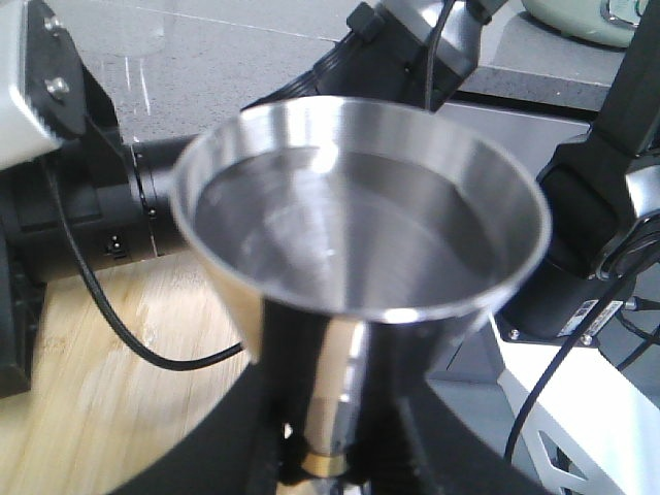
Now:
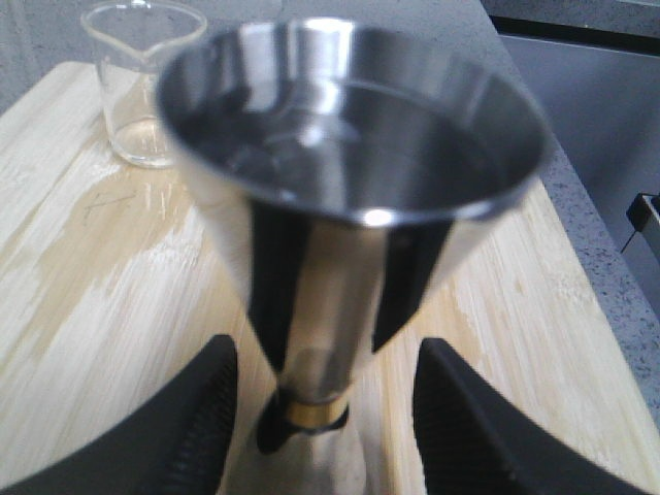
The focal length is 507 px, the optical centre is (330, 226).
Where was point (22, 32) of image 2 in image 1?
out of view
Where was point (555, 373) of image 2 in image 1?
out of view
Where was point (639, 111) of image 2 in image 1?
hidden
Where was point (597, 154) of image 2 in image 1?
hidden
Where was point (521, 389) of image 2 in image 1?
out of view
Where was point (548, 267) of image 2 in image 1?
hidden
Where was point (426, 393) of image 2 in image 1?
on the gripper
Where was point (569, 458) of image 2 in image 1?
on the gripper
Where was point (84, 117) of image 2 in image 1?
out of view
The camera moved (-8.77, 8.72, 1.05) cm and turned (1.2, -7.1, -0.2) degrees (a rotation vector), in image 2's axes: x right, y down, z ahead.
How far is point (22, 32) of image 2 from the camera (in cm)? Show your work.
Match in image 1: out of view, so can't triangulate
Estimated depth: about 38.1 cm
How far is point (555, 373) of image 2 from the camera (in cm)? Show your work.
Match in image 1: out of view, so can't triangulate
Estimated depth: about 18.2 cm
